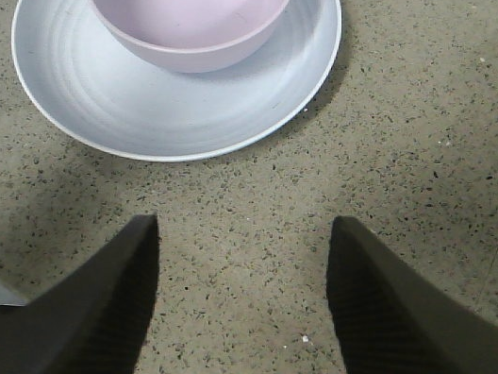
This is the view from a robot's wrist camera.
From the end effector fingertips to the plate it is 20.5 cm.
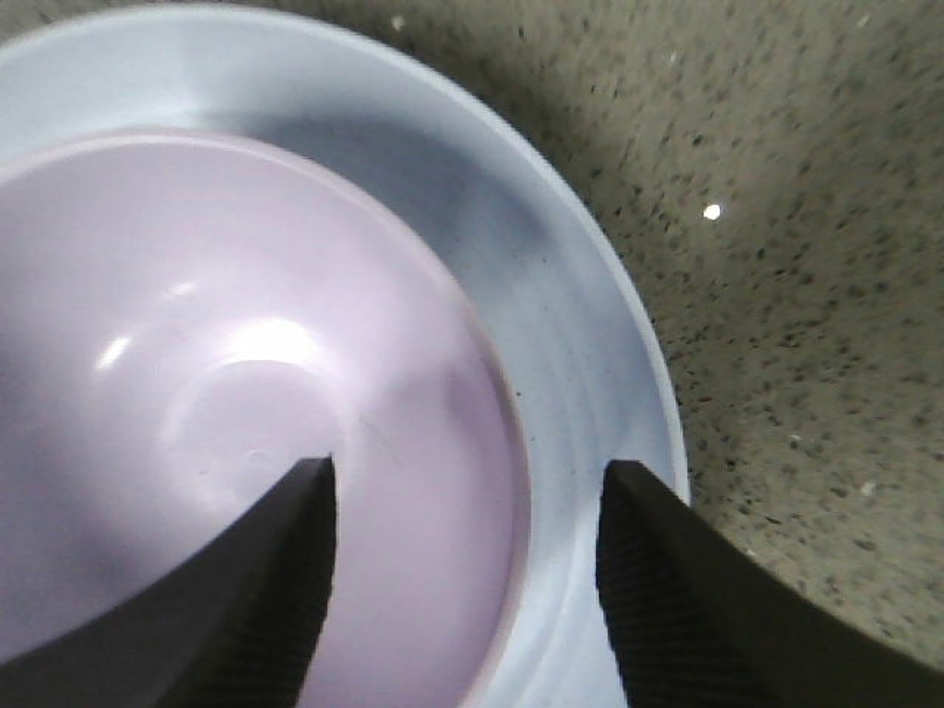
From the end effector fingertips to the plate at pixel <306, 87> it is 10.7 cm.
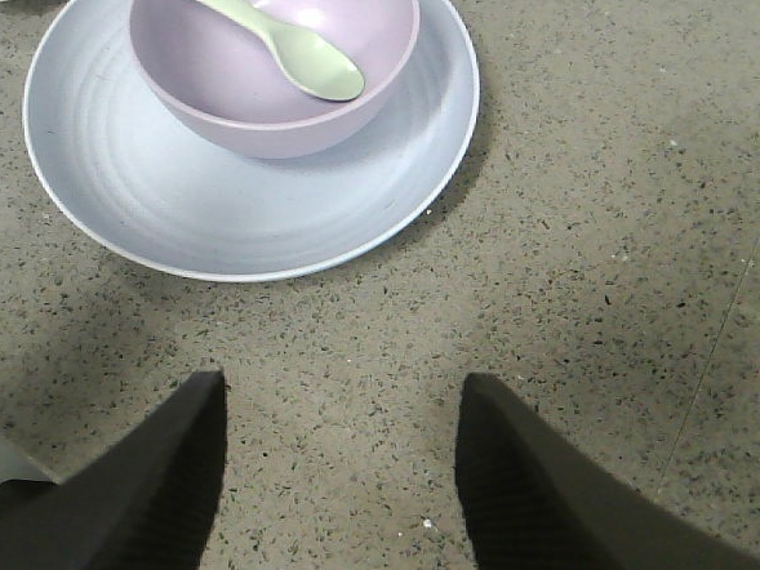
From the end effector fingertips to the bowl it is 25.7 cm.
